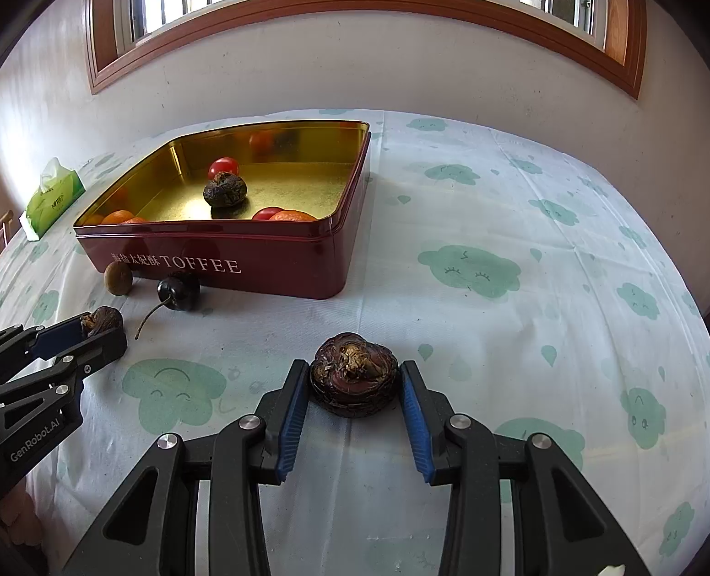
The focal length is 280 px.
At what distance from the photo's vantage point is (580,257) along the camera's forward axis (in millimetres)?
190

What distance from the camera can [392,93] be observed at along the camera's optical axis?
48.8 cm

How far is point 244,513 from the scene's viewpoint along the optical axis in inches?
1.66

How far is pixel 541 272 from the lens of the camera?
0.175m

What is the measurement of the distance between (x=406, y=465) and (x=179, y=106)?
85.8 cm

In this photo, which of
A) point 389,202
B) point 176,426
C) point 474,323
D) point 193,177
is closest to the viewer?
point 176,426

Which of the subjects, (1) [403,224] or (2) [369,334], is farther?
(1) [403,224]

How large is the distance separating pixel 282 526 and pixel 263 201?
0.230 metres

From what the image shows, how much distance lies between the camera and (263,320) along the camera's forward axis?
148 mm

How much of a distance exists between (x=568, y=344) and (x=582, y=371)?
20mm

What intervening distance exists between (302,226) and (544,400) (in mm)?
149

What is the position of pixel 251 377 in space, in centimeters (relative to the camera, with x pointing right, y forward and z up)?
(-5.0, 12.5, -4.3)

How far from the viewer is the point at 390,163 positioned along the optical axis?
0.278 metres

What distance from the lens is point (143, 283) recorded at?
166 mm

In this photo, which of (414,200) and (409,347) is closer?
(409,347)

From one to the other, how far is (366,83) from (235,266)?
0.542m

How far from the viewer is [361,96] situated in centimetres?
50.2

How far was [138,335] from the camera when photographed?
13.7cm

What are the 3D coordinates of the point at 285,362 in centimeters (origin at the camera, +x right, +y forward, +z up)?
(-3.4, 13.1, -3.6)

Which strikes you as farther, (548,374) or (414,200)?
(414,200)

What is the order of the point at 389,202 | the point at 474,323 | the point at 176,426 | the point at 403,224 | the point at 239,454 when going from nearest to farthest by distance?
1. the point at 239,454
2. the point at 176,426
3. the point at 474,323
4. the point at 403,224
5. the point at 389,202

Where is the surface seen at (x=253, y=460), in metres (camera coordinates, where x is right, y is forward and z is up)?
(-0.028, 0.063, -0.047)

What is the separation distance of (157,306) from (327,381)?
0.127 meters
